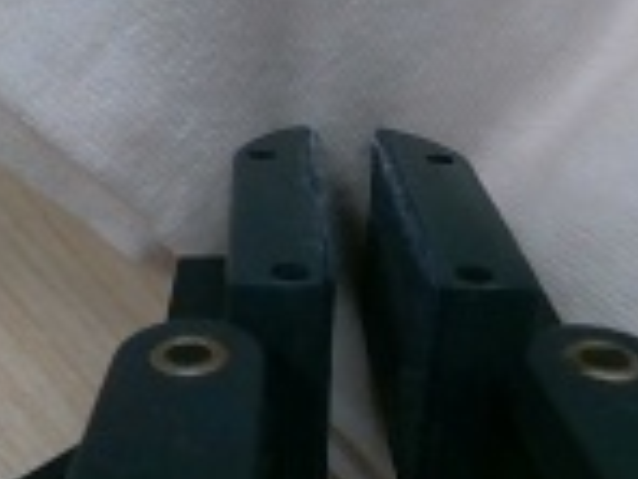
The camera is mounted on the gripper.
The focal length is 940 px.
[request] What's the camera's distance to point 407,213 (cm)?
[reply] Roughly 8.2 cm.
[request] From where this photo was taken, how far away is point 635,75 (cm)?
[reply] Looks like 11.0 cm.
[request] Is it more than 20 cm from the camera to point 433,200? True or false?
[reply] false
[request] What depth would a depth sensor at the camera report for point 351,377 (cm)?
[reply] I'd estimate 9.3 cm.
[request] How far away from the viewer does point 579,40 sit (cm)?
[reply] That's 11.3 cm.
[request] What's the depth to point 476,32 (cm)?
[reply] Around 11.1 cm.
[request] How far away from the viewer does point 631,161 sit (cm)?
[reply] That's 10.3 cm.
